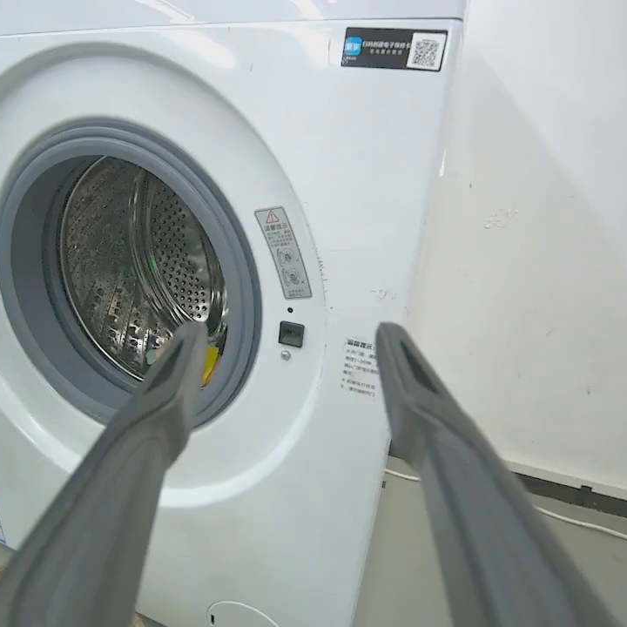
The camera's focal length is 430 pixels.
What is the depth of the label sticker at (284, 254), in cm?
36.7
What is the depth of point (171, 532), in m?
0.50
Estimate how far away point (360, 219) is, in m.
0.32
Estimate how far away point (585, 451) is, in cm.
80.7
